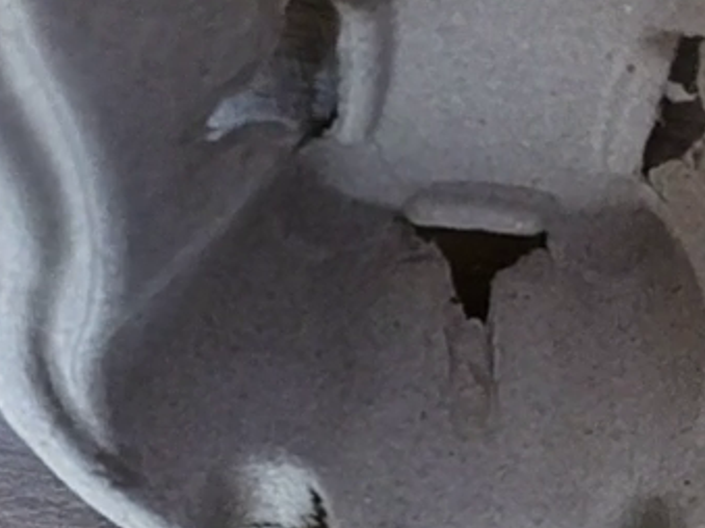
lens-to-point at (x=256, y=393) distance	86 mm
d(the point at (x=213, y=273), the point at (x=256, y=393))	16 mm
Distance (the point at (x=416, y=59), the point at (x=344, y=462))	51 mm
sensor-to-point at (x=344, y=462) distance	88 mm
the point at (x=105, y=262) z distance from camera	63 mm
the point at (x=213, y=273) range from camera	84 mm
